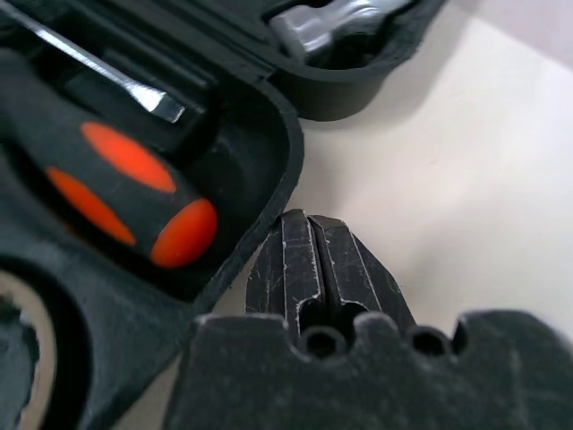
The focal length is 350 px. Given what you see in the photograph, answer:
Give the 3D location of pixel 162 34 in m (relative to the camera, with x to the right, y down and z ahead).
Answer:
(-0.040, -0.058, 0.114)

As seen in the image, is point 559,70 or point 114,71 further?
point 559,70

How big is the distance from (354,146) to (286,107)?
0.038m

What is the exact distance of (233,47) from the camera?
0.379 feet

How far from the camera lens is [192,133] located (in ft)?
0.399

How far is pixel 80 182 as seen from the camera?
0.095 m

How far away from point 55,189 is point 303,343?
0.082 metres

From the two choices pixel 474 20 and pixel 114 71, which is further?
pixel 474 20

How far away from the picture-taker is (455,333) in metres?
0.065

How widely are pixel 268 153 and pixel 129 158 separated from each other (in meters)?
0.043

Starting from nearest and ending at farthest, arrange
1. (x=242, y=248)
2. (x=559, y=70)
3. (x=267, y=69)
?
(x=242, y=248) → (x=267, y=69) → (x=559, y=70)

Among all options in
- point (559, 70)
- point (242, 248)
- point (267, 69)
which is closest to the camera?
point (242, 248)

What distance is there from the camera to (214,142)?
0.130 m

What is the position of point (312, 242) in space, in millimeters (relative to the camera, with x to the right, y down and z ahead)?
(7, 7, 82)

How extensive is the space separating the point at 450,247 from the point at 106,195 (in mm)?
108

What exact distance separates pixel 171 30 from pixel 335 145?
0.225 ft

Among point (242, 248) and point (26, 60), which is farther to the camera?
point (26, 60)

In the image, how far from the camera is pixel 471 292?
114 mm

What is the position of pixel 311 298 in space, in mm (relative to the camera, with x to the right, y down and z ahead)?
(5, 16, 65)

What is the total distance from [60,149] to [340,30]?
10.0 cm

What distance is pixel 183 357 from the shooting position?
5.8 centimetres

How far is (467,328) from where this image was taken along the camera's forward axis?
62 mm

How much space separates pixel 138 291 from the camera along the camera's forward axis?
0.092 meters
